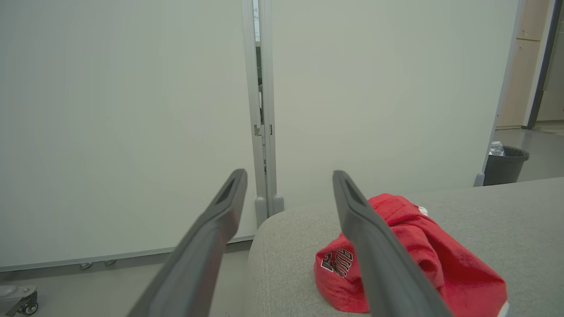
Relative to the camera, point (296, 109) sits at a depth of 28.5 inches.
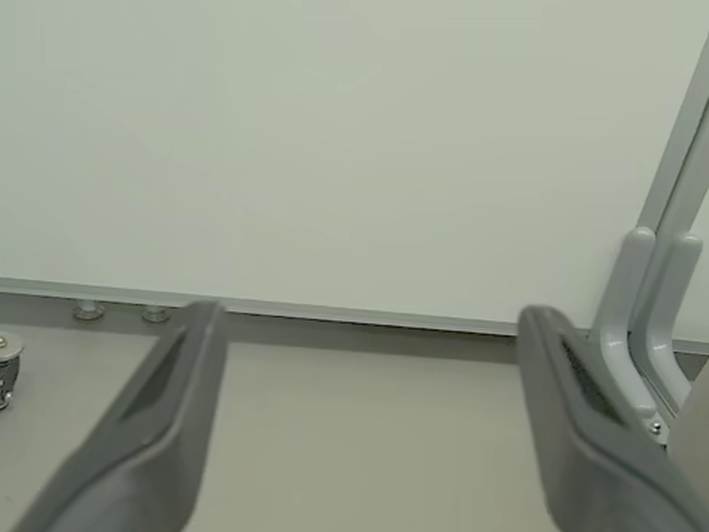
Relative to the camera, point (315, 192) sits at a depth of 33.3 inches.
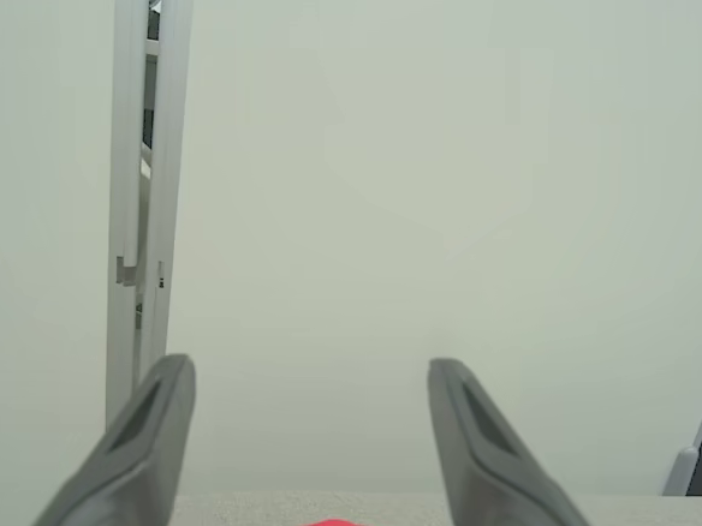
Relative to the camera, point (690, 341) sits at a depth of 41.0 inches.
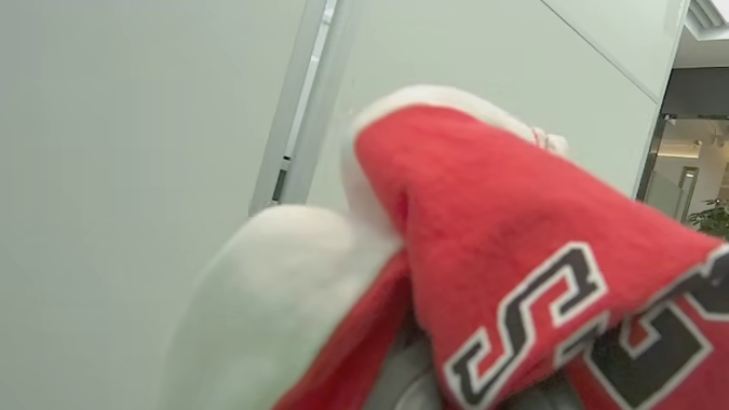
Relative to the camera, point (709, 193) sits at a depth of 168.0 inches.
